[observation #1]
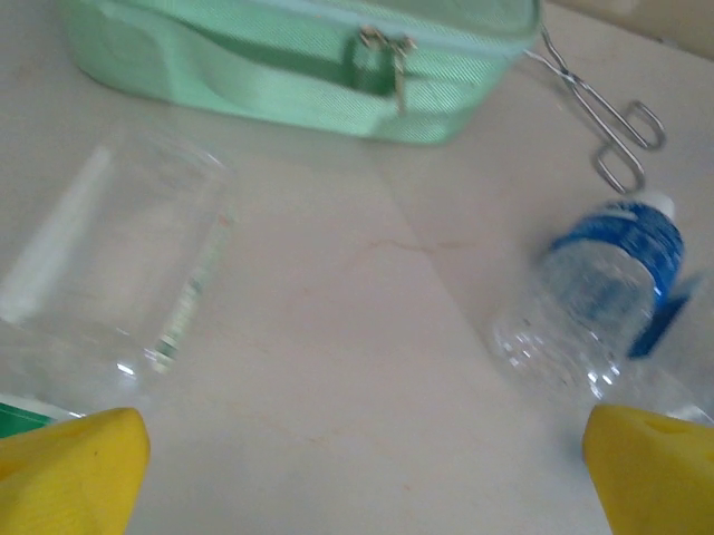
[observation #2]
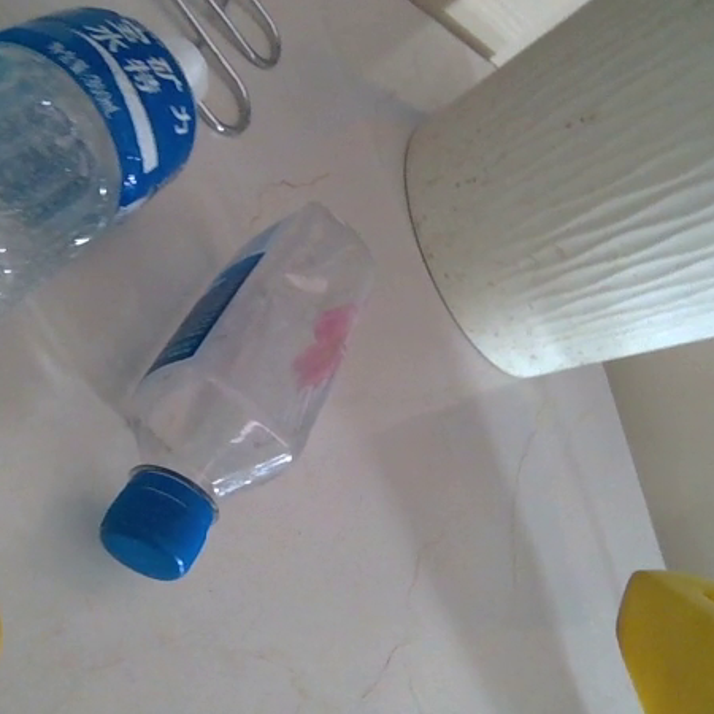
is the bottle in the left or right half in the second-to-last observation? right
